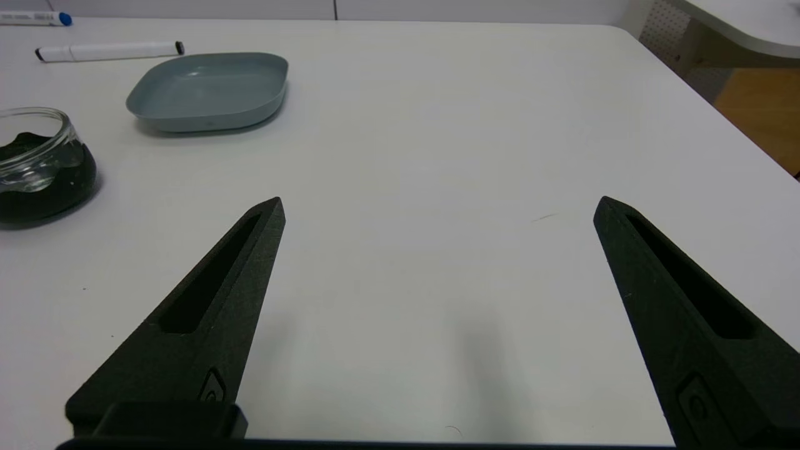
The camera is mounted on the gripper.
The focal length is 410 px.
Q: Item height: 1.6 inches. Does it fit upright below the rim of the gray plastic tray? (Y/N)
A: N.
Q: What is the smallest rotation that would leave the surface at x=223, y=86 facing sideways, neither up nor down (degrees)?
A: Around 83 deg.
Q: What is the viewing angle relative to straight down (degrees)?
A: Around 47 deg.
